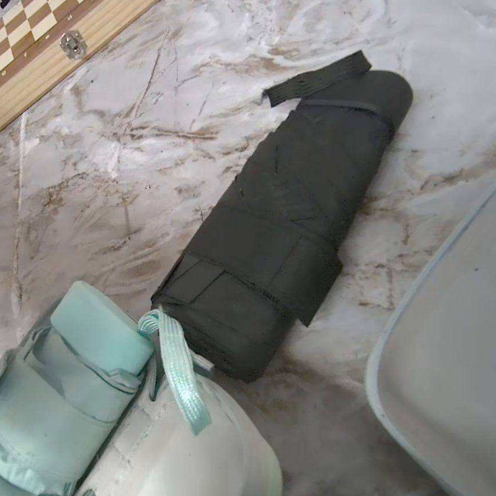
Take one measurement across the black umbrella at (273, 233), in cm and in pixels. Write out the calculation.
Physical size ≈ 15.8 cm
Edge pixels: (204, 360), (368, 61)
Apparent size = sqrt((368 - 204)^2 + (360 - 61)^2) = 341 px
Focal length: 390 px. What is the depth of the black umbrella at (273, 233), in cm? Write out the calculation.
Distance = focal length * physical size / apparent size = 390 * 15.8 / 341 = 18.1 cm
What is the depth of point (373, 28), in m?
0.24
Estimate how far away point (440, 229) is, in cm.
17.5
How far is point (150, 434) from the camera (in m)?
0.18
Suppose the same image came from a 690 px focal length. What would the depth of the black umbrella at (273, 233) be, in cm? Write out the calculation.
Distance = focal length * physical size / apparent size = 690 * 15.8 / 341 = 32.0 cm
